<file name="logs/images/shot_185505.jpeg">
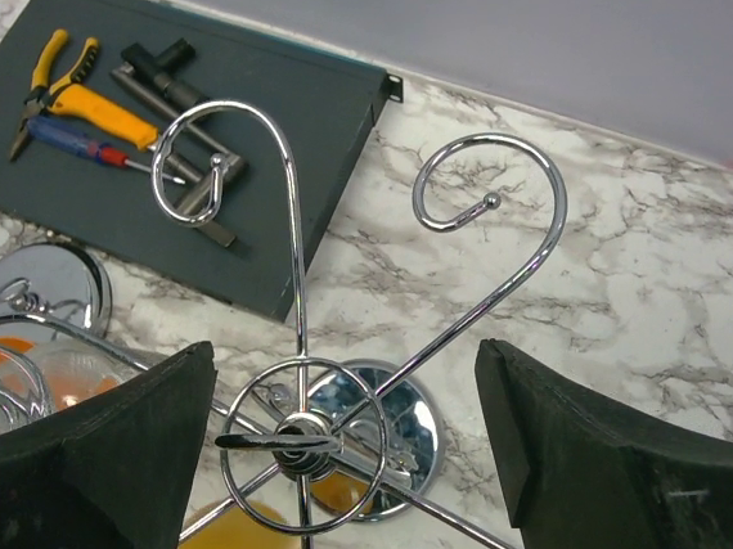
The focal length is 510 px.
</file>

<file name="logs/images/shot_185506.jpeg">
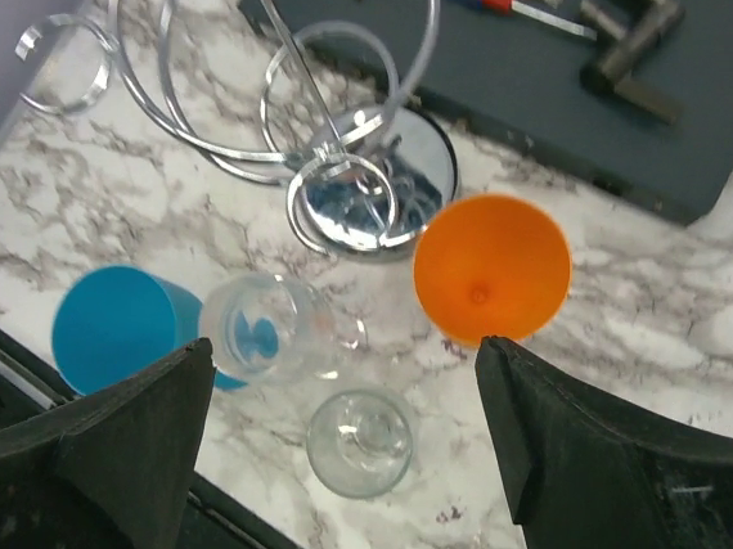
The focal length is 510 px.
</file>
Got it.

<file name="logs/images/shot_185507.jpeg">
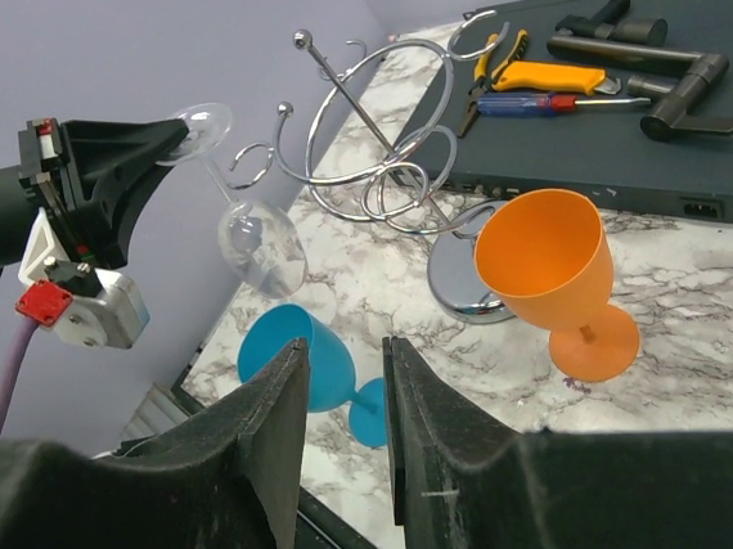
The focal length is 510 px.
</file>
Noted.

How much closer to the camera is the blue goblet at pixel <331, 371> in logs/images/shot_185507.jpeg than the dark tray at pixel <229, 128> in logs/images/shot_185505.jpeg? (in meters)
0.111 metres.
